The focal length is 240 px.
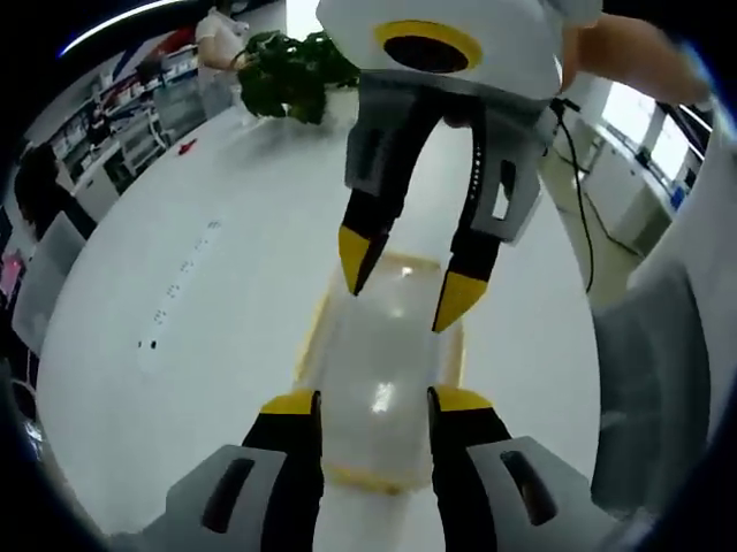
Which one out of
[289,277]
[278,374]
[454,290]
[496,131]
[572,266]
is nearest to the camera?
[496,131]

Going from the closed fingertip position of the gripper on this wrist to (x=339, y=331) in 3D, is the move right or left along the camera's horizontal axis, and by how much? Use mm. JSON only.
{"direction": "left", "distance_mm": 34}

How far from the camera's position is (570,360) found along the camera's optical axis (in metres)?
0.22

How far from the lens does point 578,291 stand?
0.28 m

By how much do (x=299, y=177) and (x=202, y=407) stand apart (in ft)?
1.26

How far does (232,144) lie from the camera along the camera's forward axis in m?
0.51

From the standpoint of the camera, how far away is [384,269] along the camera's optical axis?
0.29m

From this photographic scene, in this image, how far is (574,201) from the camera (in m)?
1.96

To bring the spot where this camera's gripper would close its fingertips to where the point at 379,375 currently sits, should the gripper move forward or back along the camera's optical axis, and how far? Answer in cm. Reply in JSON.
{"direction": "forward", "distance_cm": 9.8}

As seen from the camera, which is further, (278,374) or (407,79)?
(278,374)

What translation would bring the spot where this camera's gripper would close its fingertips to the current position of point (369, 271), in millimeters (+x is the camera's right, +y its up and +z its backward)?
(-1, 54, -40)

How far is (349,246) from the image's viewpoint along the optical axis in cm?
15.3

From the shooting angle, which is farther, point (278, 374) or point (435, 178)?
point (435, 178)

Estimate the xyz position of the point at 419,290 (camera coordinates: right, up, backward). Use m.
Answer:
(0.052, -0.015, -0.277)

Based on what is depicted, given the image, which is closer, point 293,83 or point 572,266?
point 572,266

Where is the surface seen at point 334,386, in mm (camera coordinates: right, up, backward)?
(-38, -104, -213)

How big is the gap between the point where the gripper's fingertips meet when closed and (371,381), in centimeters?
10.6

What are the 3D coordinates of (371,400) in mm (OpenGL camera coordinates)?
(-3, -115, -207)

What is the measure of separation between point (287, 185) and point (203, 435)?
391mm

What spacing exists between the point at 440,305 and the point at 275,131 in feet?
2.12

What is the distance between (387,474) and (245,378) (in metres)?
0.17

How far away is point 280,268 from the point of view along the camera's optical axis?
0.939 ft

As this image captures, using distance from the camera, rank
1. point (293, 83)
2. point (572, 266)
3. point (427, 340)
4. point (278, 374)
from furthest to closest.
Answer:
point (293, 83) → point (572, 266) → point (427, 340) → point (278, 374)

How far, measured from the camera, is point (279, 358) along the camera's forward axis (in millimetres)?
226

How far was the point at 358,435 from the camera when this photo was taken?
7.41 inches

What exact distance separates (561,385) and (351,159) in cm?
31.7

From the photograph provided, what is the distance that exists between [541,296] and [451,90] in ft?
0.97
